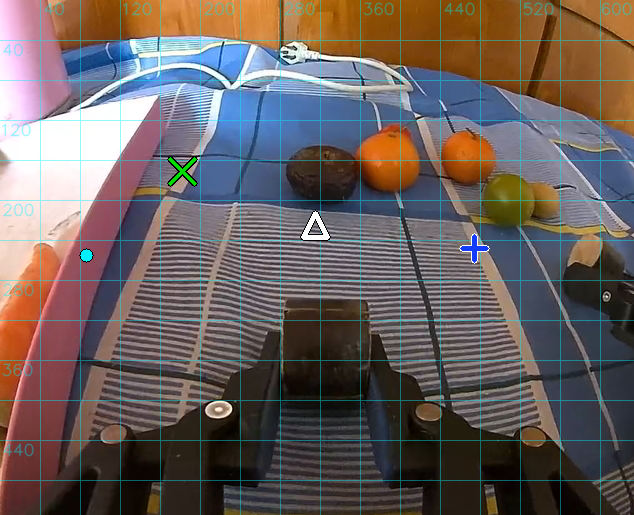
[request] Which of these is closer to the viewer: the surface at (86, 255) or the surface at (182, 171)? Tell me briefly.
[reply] Pretty sure it's the surface at (86, 255).
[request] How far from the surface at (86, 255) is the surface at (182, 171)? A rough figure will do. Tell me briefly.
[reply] Estimated: 4 inches.
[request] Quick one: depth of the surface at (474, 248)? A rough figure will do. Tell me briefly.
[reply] 7 inches, roughly.
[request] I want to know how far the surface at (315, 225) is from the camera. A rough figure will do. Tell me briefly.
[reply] 7 inches.
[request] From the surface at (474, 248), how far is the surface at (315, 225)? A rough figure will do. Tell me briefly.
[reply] roughly 3 inches
